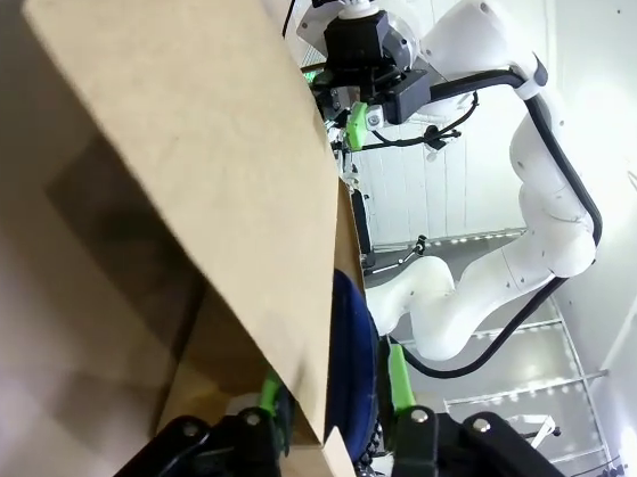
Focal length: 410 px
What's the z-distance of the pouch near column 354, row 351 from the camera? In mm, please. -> The depth is 301mm.
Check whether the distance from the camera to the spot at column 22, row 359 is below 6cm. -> No
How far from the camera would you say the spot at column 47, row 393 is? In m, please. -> Somewhere near 0.119m.
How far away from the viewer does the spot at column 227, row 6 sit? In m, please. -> Roughly 0.163m.
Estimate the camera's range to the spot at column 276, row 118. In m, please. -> Depth: 0.198m.
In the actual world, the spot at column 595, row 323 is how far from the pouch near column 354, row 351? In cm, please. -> My estimate is 329.1cm.
